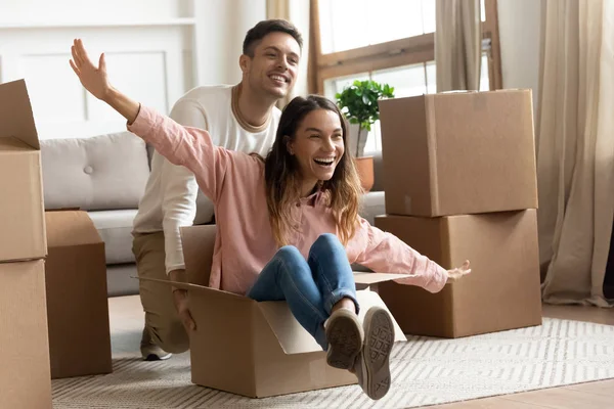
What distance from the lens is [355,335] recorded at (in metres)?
1.74

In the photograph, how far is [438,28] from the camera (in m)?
4.05

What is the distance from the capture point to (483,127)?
2803 millimetres

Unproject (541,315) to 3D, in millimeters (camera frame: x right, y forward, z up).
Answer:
(730, 2990, -345)

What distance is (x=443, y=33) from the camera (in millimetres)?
4027

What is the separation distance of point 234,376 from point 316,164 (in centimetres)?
52

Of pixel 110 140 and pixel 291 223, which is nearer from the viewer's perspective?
pixel 291 223

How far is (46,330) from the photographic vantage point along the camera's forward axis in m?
1.69

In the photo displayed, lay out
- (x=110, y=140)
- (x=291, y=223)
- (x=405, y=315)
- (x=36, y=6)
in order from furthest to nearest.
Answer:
(x=36, y=6) → (x=110, y=140) → (x=405, y=315) → (x=291, y=223)

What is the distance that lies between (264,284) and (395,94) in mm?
2925

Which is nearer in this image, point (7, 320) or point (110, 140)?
point (7, 320)

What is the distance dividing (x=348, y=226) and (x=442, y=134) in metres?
0.62

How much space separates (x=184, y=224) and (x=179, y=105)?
1.28 feet

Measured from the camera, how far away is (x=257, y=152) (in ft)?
8.13

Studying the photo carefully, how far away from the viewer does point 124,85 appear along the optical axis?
5.61m

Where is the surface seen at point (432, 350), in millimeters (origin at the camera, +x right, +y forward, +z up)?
(335, 2568, -389)

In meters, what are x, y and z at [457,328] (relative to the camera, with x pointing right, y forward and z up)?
(0.43, 2.74, -0.35)

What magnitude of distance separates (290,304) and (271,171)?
0.43m

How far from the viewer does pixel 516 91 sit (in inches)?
113

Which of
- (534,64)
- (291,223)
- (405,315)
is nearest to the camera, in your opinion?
(291,223)

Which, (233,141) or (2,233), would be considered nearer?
(2,233)

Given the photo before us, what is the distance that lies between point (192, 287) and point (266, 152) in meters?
0.58

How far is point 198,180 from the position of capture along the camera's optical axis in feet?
7.13
